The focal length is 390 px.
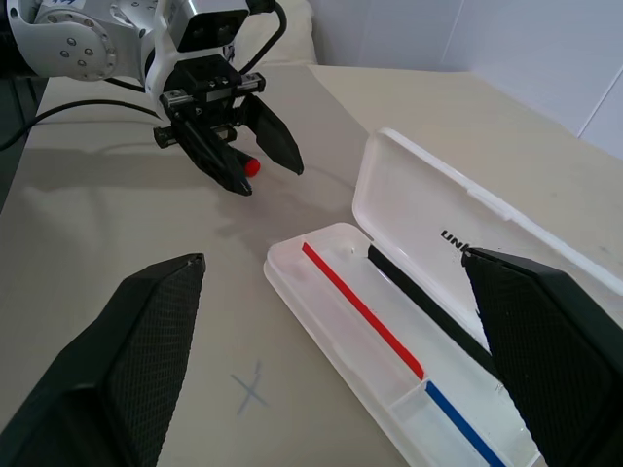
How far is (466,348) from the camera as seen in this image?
25.6cm

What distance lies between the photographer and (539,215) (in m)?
0.427

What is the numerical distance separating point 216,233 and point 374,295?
14.1 cm

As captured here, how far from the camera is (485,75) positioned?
0.790 m

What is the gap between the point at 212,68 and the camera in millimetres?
270

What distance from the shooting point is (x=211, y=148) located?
26.2cm

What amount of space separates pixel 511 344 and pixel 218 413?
178 mm

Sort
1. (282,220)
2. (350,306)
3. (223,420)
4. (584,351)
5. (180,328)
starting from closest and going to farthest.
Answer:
1. (584,351)
2. (180,328)
3. (223,420)
4. (350,306)
5. (282,220)

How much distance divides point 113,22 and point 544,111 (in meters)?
0.721

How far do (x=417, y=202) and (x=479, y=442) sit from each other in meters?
0.153

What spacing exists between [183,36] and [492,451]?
0.991ft

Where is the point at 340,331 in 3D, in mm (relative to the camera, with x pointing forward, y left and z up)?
(259, -23, -66)

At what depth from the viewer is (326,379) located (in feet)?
0.769

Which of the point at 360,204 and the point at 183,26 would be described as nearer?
the point at 183,26

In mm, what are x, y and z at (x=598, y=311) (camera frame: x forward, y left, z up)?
(65, -50, -14)

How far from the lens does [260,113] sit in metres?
0.298

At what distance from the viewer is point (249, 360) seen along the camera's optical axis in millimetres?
240

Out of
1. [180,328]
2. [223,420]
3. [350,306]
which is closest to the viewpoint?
[180,328]

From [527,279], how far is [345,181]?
0.349 metres

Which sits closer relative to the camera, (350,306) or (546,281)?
(546,281)

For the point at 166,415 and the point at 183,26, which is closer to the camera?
the point at 166,415

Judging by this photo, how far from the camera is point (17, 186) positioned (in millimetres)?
338

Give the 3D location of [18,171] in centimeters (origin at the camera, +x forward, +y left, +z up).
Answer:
(35.4, 26.8, 5.8)
